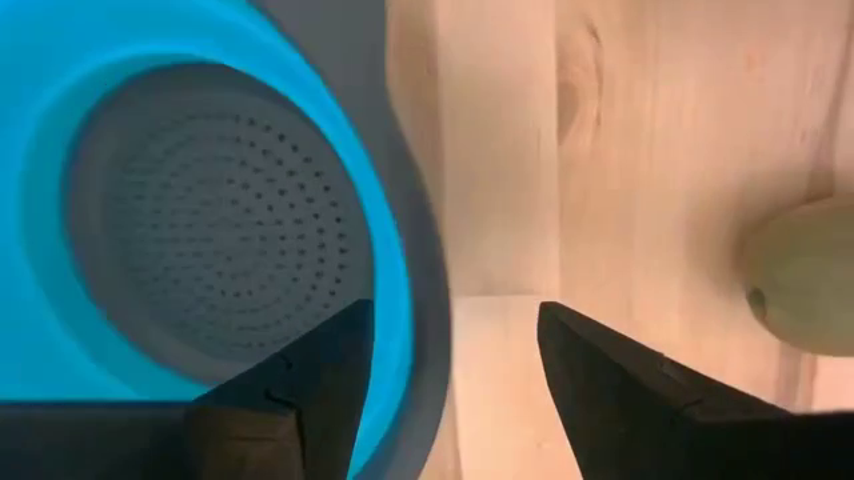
Input: Looking at the image, does the yellow-orange oval fruit sit to the right of the end effector? Reply YES or NO.
Output: YES.
Input: What's the approach distance from the fingertips to the yellow-orange oval fruit? A rough figure will do.
Output: Approx. 3 cm.
